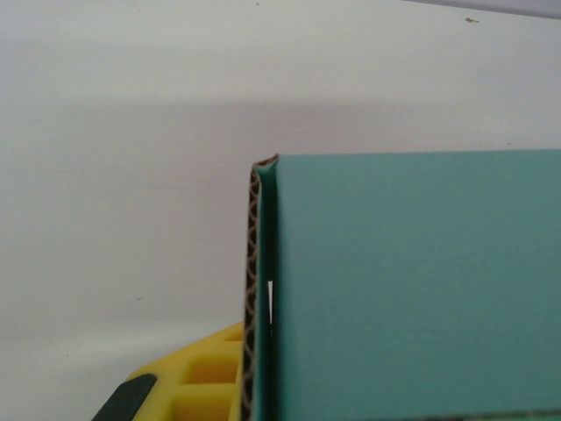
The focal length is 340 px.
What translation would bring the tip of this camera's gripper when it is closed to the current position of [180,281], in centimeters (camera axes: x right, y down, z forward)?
(-6.1, 0.8, 11.5)

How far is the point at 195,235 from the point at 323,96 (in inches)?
6.70

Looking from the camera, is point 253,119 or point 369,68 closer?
point 253,119

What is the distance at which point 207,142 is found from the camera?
0.253 meters

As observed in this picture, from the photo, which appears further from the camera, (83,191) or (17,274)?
(83,191)

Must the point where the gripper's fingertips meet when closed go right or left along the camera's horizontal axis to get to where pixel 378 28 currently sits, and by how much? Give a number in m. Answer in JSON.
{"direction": "right", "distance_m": 0.105}

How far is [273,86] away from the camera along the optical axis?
0.292m

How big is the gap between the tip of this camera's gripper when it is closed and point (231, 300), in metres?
0.124

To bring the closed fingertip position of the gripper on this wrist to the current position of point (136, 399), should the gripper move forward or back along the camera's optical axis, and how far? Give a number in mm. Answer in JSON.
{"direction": "back", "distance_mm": 37}

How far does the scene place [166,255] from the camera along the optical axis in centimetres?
21.3

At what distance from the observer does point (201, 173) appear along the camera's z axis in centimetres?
24.2

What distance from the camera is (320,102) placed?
298 mm

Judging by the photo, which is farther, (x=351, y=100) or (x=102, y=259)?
(x=351, y=100)

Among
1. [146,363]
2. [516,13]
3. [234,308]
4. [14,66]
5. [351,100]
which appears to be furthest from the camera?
[516,13]

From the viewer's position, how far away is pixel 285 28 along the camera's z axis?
0.327 meters

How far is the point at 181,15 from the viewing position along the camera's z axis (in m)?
0.300

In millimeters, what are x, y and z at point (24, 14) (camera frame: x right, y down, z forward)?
(-193, -149, 260)

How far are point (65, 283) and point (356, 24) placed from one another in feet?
1.151

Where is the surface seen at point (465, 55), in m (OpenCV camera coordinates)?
(0.212, -0.174, 0.384)

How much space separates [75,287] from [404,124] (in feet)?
0.942

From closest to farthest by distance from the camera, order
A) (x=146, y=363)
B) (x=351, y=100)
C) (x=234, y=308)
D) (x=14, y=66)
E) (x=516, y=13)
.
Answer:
(x=146, y=363)
(x=234, y=308)
(x=14, y=66)
(x=351, y=100)
(x=516, y=13)

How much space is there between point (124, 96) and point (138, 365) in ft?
0.604

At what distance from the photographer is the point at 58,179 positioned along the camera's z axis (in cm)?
21.5

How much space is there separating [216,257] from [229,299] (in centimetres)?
2.8

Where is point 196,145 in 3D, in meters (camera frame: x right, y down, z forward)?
(-0.059, -0.048, 0.250)

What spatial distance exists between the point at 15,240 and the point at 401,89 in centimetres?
33.1

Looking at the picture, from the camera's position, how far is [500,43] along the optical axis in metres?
0.414
